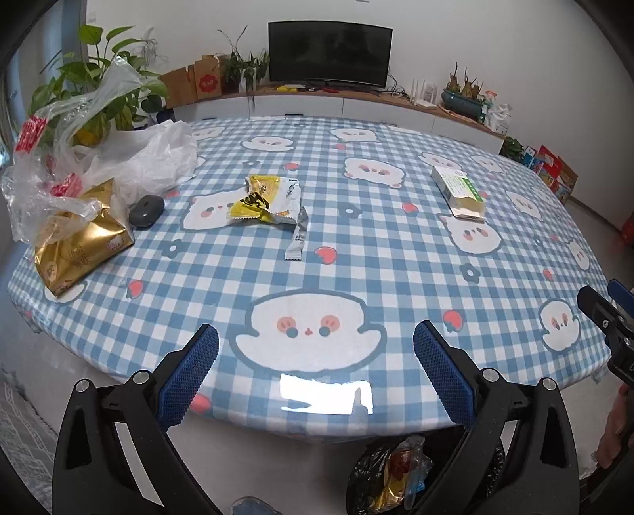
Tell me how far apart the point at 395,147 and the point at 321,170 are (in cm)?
19.0

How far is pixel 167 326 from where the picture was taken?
0.187 m

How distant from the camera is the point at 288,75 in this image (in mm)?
1184

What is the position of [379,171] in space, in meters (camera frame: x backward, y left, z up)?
(-0.362, -0.102, 0.141)

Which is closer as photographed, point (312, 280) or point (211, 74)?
point (312, 280)

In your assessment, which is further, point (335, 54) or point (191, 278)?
point (335, 54)

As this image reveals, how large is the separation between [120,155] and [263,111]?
1.216 m

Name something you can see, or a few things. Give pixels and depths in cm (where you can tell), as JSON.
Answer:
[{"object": "small silver sachet", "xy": [297, 235], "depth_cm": 26.3}, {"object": "gold tissue pack", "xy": [79, 246]}, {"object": "black-lined trash bin", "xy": [400, 475]}]

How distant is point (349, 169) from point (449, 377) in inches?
13.39

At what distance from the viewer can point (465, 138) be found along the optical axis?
1218 mm

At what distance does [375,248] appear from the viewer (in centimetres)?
25.6

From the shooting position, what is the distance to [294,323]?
20.0 cm

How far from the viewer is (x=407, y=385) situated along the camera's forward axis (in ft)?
0.545

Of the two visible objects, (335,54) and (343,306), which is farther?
(335,54)

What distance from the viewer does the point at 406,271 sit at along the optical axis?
0.781 feet

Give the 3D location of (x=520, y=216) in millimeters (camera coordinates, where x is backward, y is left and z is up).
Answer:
(-324, -376, 80)

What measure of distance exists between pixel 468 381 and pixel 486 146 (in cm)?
179.6

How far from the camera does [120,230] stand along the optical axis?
0.734 ft
